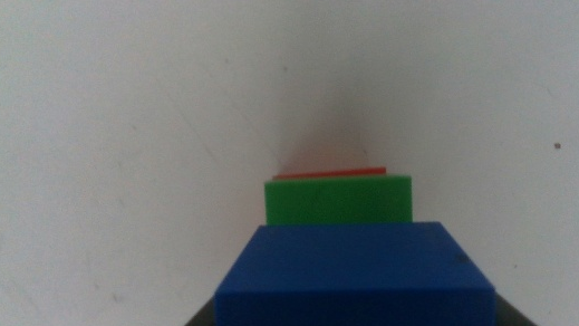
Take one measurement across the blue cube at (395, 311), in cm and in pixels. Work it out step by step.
Real span ≈ 5.6 cm
Endpoints: (215, 311), (493, 311)
Span in the image = 493 - 215 = 278 px
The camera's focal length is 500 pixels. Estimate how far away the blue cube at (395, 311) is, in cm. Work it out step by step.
Distance = focal length · real span / span in the image = 500 · 5.6 / 278 = 10.1 cm
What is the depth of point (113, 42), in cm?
25.6
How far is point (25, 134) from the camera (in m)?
0.256
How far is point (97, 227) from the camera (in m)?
0.262
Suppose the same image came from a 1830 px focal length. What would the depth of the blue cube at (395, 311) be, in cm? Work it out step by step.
Distance = focal length · real span / span in the image = 1830 · 5.6 / 278 = 36.9 cm
